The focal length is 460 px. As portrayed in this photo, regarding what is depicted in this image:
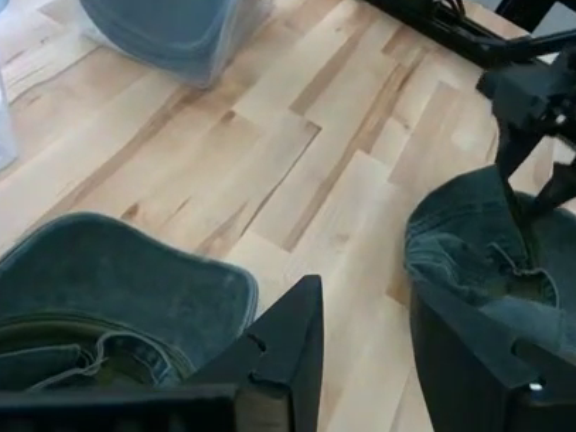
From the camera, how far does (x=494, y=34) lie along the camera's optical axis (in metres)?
0.659

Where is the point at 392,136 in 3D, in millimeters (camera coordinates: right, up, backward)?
(119, 90, -511)

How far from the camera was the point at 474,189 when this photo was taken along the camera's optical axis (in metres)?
0.413

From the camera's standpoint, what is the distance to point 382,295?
1.298 ft

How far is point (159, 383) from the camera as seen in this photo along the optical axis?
29.5 centimetres

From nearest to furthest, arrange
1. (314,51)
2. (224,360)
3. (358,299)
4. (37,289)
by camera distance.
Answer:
(224,360) → (37,289) → (358,299) → (314,51)

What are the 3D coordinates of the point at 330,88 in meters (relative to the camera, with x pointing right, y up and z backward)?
(0.050, 0.148, -0.530)

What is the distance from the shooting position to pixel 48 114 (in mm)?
420

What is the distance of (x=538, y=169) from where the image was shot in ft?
1.777

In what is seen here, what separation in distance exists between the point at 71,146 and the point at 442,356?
39.6 centimetres

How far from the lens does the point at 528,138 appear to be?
415 mm

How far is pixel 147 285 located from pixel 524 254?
1.086ft

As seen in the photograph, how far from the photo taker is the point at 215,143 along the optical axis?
17.57 inches

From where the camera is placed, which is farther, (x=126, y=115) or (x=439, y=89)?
(x=439, y=89)

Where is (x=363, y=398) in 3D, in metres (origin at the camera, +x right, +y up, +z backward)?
(0.057, -0.138, -0.342)

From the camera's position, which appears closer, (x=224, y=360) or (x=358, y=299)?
(x=224, y=360)

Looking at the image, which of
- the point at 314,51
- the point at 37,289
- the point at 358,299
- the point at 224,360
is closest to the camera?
the point at 224,360

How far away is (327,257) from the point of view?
0.404 m

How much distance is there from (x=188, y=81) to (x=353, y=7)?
29.2 cm

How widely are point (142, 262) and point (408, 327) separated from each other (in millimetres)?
221

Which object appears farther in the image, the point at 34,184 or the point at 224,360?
the point at 34,184

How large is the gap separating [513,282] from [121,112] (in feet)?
1.303

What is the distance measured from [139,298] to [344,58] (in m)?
0.387
